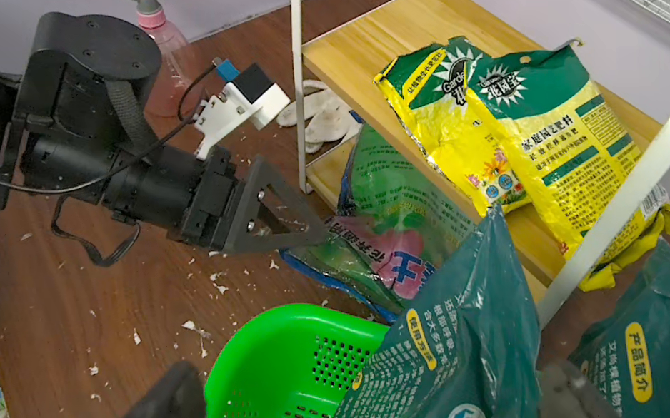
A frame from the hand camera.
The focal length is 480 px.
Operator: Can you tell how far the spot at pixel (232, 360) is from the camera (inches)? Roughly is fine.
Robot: approximately 16 in
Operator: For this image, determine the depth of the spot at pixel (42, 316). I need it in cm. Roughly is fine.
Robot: approximately 52 cm
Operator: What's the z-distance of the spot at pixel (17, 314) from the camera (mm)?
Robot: approximately 516 mm
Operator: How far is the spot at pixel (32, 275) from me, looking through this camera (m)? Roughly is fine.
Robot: approximately 0.54 m
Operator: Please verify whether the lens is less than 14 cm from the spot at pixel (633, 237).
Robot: nope
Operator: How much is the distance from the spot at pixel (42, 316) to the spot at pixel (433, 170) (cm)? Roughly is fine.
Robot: approximately 41 cm
